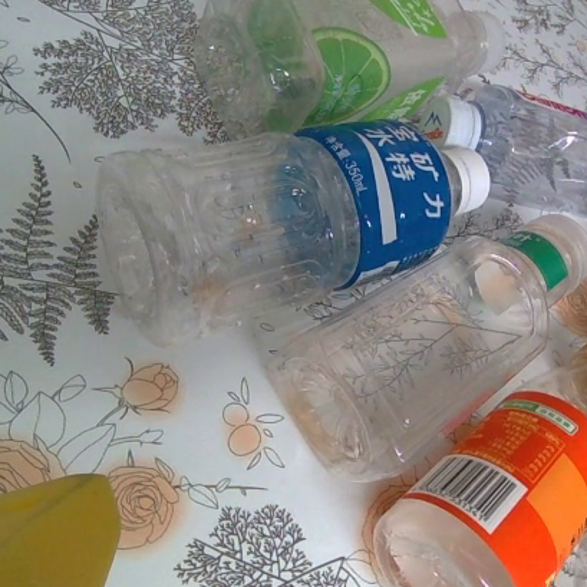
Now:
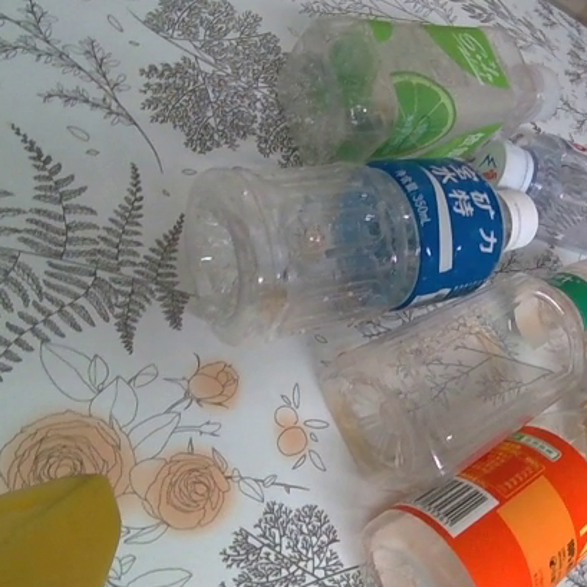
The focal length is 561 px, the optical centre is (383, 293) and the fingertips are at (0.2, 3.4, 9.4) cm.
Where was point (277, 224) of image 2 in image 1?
[190, 209]
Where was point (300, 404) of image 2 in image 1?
[250, 399]
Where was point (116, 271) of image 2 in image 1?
[27, 277]
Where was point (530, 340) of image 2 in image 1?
[493, 306]
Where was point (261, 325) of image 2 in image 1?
[190, 321]
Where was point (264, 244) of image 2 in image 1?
[179, 233]
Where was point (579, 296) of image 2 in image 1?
[539, 255]
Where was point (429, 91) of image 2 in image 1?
[358, 47]
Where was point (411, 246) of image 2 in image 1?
[348, 218]
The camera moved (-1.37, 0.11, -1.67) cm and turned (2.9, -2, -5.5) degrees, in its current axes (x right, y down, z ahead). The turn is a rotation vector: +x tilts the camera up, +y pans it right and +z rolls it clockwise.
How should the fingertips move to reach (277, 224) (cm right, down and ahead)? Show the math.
Match in image 1: (190, 209)
Lens distortion: small
With the camera's turn undone = (190, 209) rotated by (-2.9, 2, 5.5) degrees = (220, 222)
Parallax in x = 220 - 277 = -57 px
Pixels from centre = 220 - 383 = -163 px
Depth = (focal length * move right - pixels from centre * move ahead) / parallax = (561 * (-1.37) - (-163) * (-1.67)) / (-57) = (-768.57 - 272.21) / (-57) = -1040.78 / (-57) = 18.3 cm
Right of the camera = (x - centre x) * depth / focal length = (277 - 383) * 18.3 / 561 = -3.5 cm
Down from the camera = (y - centre y) * depth / focal length = (224 - 293) * 18.3 / 561 = -2.3 cm
From the fingertips = (right, down, depth) - fingertips = (-3.5, -2.3, 18.3) - (0.2, 3.4, 9.4) = (-3.7, -5.7, 8.9) cm
Is that point where the fingertips would close? no
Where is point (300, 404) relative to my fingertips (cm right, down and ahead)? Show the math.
Match in image 1: (250, 399)
Lens distortion: small
With the camera's turn undone = (250, 399) rotated by (-2.9, 2, 5.5) degrees = (258, 415)
Parallax in x = 258 - 300 = -42 px
Pixels from centre = 258 - 383 = -125 px
Depth = (focal length * move right - pixels from centre * move ahead) / parallax = (561 * (-1.37) - (-125) * (-1.67)) / (-42) = (-768.57 - 208.75) / (-42) = -977.32 / (-42) = 23.3 cm
Right of the camera = (x - centre x) * depth / focal length = (300 - 383) * 23.3 / 561 = -3.4 cm
Down from the camera = (y - centre y) * depth / focal length = (404 - 293) * 23.3 / 561 = 4.6 cm
From the fingertips = (right, down, depth) - fingertips = (-3.4, 4.6, 23.3) - (0.2, 3.4, 9.4) = (-3.6, 1.2, 13.9) cm
Is that point where the fingertips would close? no
